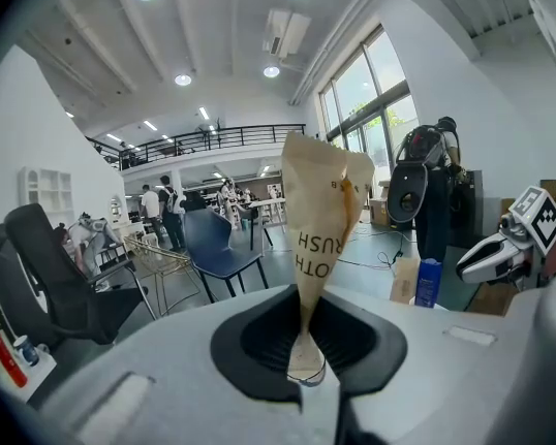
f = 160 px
Q: Find the distance between pixel (335, 94) and the camera.
A: Its depth is about 3.73 m.
Q: What's the distance to pixel (189, 231) from the camera position?
A: 1.12 m or so.
Q: What's the z-distance of pixel (368, 292) from the camera?
A: That's 1.05 m.
Q: Give me the depth of the paper-sleeved toothbrush at pixel (318, 219).
A: About 0.07 m.
Q: From the camera, how far is pixel (221, 276)?
A: It's 0.95 m away.
